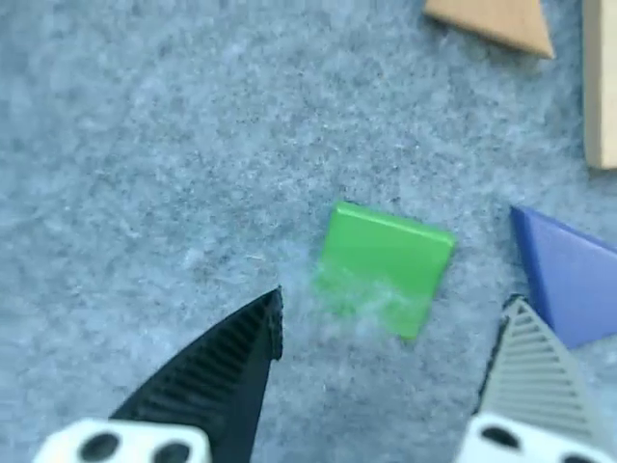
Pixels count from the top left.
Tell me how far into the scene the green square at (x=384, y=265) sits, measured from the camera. about 12.5 centimeters
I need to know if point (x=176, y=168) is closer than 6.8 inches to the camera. yep
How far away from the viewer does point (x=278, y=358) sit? about 12.5 centimeters
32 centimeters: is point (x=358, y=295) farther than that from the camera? nope
